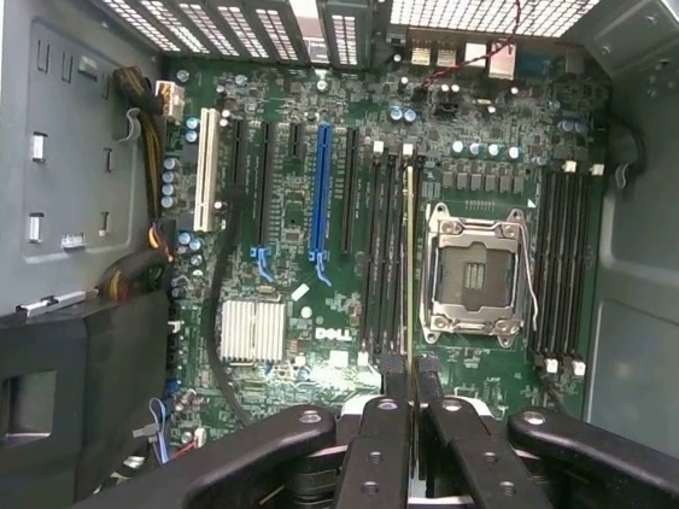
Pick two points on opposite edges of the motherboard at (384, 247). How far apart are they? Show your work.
Physical size ≈ 30.5 cm
Opposite edges: (177, 249), (595, 245)
Size in the image = √((595 - 177)² + (249 - 245)²) = 418 px
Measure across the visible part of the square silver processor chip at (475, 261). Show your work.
Physical size ≈ 8.3 cm
Opposite edges: (470, 333), (478, 219)
Size in the image = √((478 - 470)² + (333 - 219)²) = 114 px
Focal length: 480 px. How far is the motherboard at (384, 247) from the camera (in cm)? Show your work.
Depth = focal length × physical size / size in the image = 480 × 30.5 / 418 = 35.0 cm
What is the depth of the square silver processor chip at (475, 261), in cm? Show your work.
Depth = focal length × physical size / size in the image = 480 × 8.3 / 114 = 34.9 cm
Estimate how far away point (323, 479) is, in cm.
9.6
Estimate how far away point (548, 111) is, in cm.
35.0
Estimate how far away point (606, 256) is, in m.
0.348
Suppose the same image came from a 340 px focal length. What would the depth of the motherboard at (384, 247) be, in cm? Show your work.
Depth = focal length × physical size / size in the image = 340 × 30.5 / 418 = 24.8 cm
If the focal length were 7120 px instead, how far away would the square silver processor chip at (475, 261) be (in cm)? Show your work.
Depth = focal length × physical size / size in the image = 7120 × 8.3 / 114 = 518.4 cm
